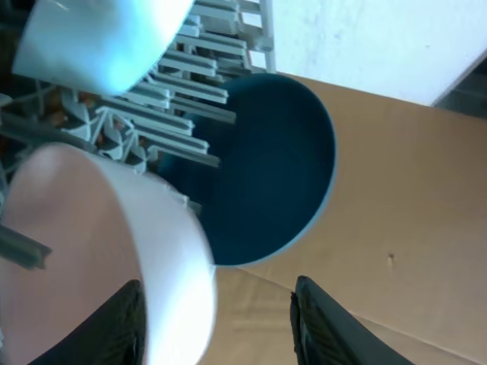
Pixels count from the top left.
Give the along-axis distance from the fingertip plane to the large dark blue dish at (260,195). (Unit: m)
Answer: 0.231m
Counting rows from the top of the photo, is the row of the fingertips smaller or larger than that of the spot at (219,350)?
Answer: smaller
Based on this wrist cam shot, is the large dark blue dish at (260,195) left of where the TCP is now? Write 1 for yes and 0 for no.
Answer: 0
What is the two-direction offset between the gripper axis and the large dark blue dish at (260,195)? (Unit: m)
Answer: 0.047m right, 0.079m down
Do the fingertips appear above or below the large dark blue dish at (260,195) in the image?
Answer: below
